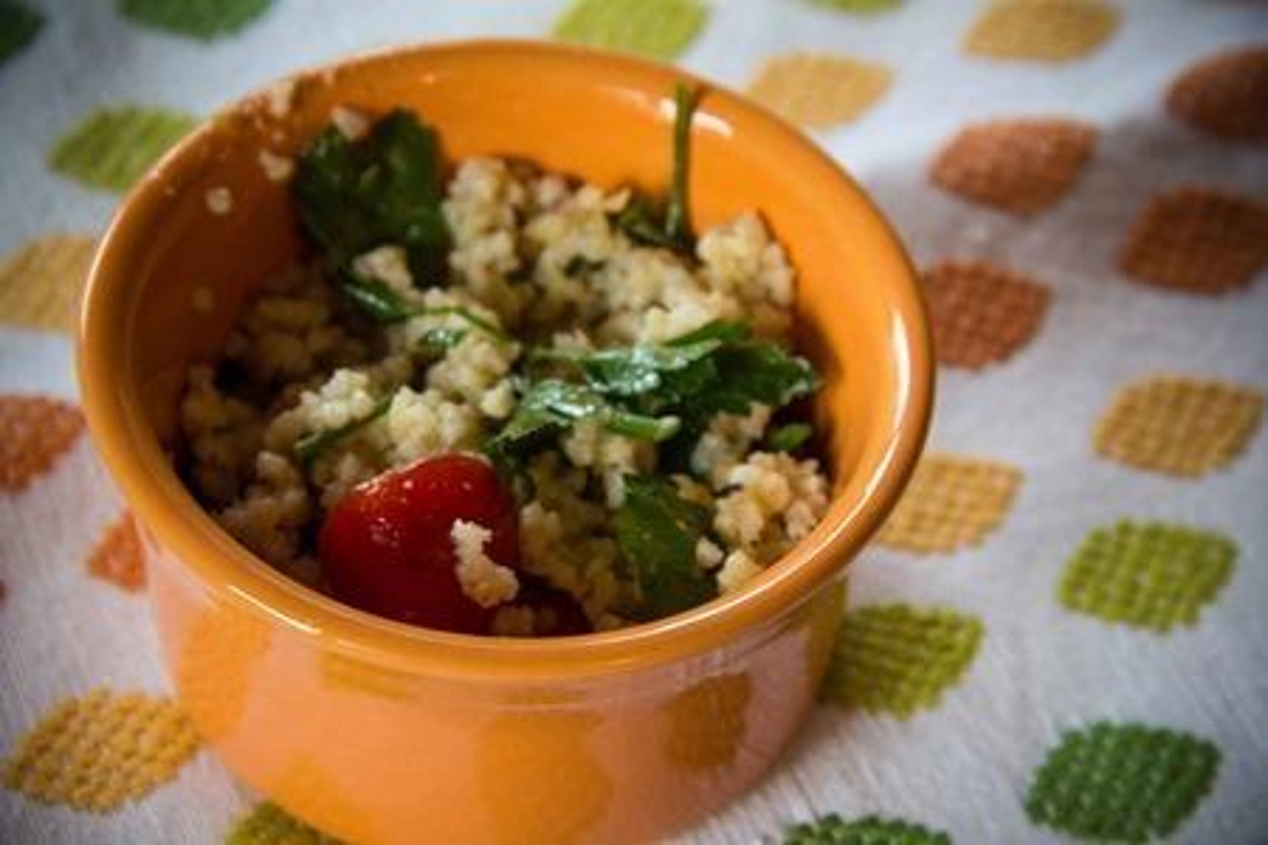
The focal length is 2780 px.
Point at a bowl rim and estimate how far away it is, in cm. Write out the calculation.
Position in the image: (466, 649)
Opposite edges: (94, 429), (922, 429)
Span in pixels = 922 − 94 = 828 px
True span ≈ 8.8 cm
Depth = focal length × true span ÷ span in pixels = 2780 × 8.8 ÷ 828 = 29.5 cm
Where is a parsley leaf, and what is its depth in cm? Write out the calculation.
Position in the image: (564, 412)
Opposite edges: (502, 426), (674, 418)
Span in pixels = √((674 − 502)² + (426 − 418)²) = 172 px
True span ≈ 2.0 cm
Depth = focal length × true span ÷ span in pixels = 2780 × 2.0 ÷ 172 = 32.3 cm
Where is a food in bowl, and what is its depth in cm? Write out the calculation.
Position in the image: (508, 392)
Opposite edges: (193, 370), (807, 426)
Span in pixels = √((807 − 193)² + (426 − 370)²) = 617 px
True span ≈ 7.3 cm
Depth = focal length × true span ÷ span in pixels = 2780 × 7.3 ÷ 617 = 32.9 cm
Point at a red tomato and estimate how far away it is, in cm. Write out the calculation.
Position in the image: (418, 542)
Opposite edges: (333, 587), (505, 494)
Span in pixels = √((505 − 333)² + (587 − 494)²) = 196 px
True span ≈ 2.1 cm
Depth = focal length × true span ÷ span in pixels = 2780 × 2.1 ÷ 196 = 29.8 cm
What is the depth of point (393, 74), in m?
0.348
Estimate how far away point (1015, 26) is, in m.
0.438
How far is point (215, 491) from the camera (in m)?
0.322
